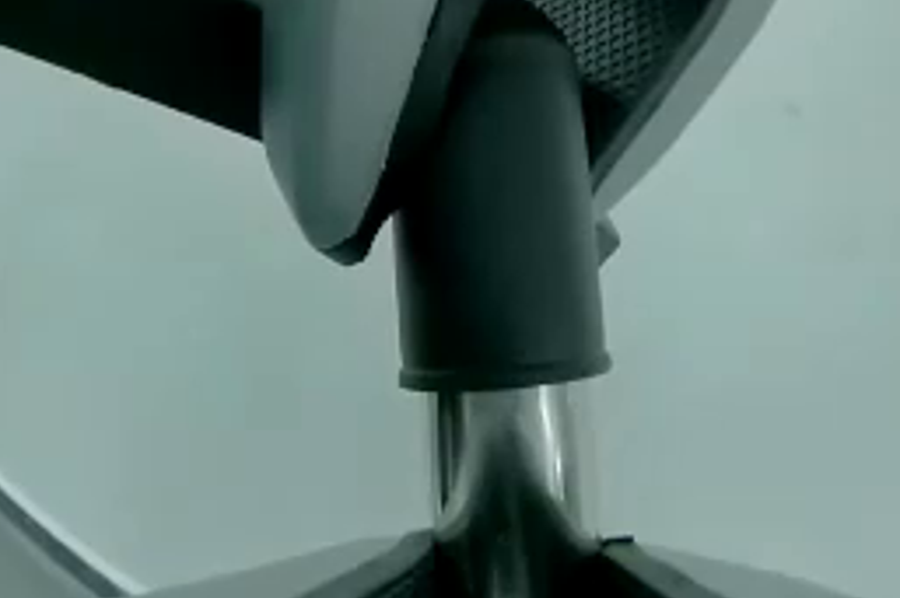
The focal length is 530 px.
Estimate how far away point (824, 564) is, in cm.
34.0
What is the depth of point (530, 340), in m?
0.088
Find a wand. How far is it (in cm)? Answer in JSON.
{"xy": [527, 596], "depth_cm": 7.5}
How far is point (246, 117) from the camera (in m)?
0.107
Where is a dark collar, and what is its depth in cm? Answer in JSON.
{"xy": [509, 225], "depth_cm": 10.5}
